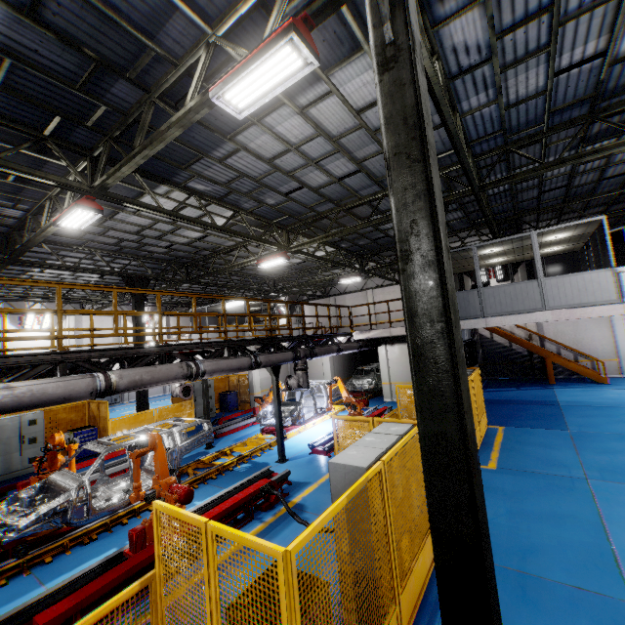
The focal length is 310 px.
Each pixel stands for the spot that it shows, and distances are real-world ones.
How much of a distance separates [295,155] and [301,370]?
6924mm

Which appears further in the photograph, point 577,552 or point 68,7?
point 577,552

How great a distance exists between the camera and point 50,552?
6.52 meters

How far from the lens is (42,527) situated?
654 cm

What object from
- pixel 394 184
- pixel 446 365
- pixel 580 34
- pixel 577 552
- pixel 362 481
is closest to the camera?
pixel 446 365

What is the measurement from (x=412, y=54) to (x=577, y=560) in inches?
299

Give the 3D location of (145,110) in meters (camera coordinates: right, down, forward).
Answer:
(-3.38, -4.07, 6.31)

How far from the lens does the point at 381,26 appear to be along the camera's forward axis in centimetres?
325

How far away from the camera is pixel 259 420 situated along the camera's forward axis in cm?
1347

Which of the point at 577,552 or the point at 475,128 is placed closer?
the point at 577,552

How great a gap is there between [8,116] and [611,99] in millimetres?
13814

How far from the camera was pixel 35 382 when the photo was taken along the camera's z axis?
525cm

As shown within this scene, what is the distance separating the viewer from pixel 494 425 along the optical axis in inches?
478

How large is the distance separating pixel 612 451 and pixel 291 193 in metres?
12.5

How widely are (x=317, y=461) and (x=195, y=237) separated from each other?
428 inches

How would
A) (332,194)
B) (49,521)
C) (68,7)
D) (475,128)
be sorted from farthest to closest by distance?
(332,194), (475,128), (49,521), (68,7)

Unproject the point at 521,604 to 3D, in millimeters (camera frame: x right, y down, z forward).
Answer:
(2925, 4070, 4363)

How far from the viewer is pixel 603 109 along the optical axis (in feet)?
26.5

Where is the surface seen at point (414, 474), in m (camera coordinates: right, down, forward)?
(1.67, 2.65, 5.12)

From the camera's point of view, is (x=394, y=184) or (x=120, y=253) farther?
(x=120, y=253)

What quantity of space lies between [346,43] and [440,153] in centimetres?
501

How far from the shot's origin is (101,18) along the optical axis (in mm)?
4828

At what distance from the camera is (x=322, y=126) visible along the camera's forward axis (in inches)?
306
